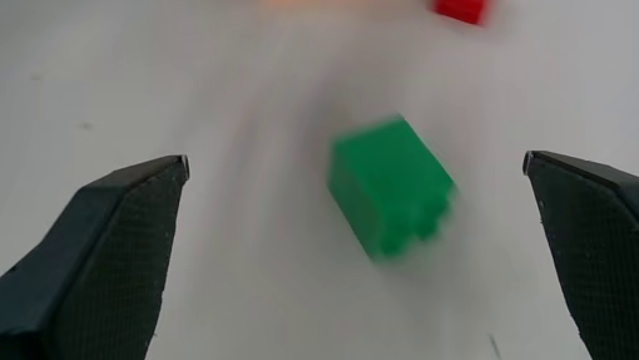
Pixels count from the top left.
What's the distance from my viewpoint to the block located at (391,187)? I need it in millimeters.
Around 168 millimeters.

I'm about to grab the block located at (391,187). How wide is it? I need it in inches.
About 1.6 inches across.

